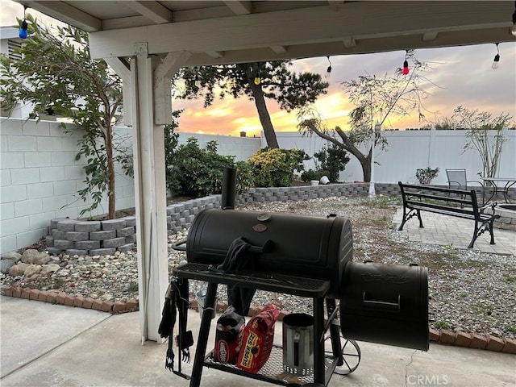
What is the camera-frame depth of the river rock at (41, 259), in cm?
389.3
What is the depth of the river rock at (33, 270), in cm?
369.1
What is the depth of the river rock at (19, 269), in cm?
367.5
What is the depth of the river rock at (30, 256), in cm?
388.7
